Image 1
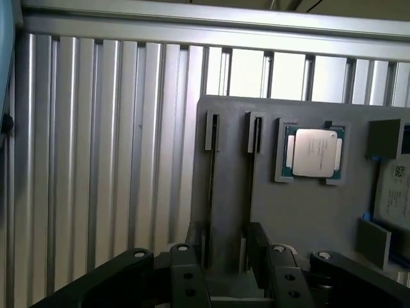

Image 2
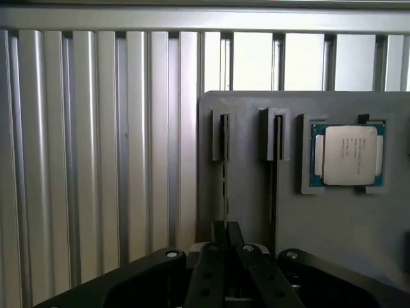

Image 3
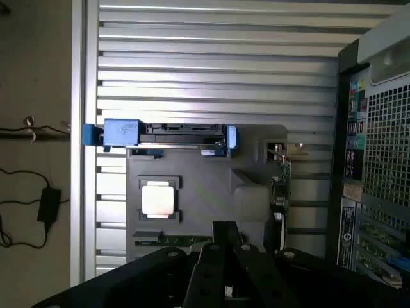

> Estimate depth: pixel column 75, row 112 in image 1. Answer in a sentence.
Pixel column 75, row 112 in image 1 lies at roughly 9.6 inches from the camera.
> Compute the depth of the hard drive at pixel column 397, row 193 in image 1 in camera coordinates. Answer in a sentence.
Relative to the camera, the hard drive at pixel column 397, row 193 in image 1 sits at a depth of 8.3 inches.
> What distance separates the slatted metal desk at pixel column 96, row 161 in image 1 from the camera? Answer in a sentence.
The distance between the camera and the slatted metal desk at pixel column 96, row 161 in image 1 comes out to 9.7 inches.
